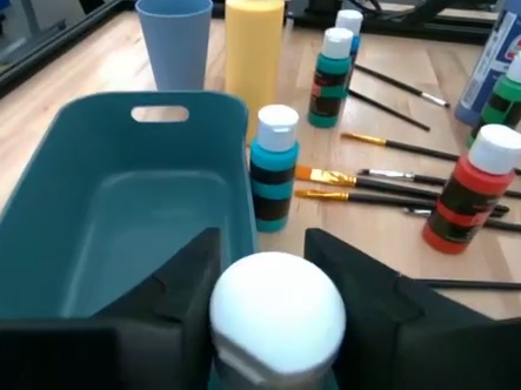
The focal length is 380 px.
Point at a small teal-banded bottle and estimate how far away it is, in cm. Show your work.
Location: (275, 148)
Edges: (251, 167), (294, 169)
Span in the image = √((294 - 251)² + (169 - 167)²) = 43 px
True span ≈ 3.0 cm
Distance = focal length × true span / span in the image = 380 × 3.0 / 43 = 26.5 cm
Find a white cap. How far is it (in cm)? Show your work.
Location: (500, 143)
Edges: (487, 171), (508, 127)
Span in the image = √((508 - 487)² + (171 - 127)²) = 49 px
True span ≈ 3.1 cm
Distance = focal length × true span / span in the image = 380 × 3.1 / 49 = 24.0 cm
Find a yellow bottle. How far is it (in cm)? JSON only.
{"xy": [254, 8], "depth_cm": 30.3}
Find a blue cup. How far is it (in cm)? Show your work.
Location: (171, 44)
Edges: (145, 41), (207, 41)
Span in the image = 207 - 145 = 62 px
True span ≈ 6.6 cm
Distance = focal length × true span / span in the image = 380 × 6.6 / 62 = 40.5 cm
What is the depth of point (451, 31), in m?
0.605
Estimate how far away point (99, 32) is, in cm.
62.1
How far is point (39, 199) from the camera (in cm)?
24.4
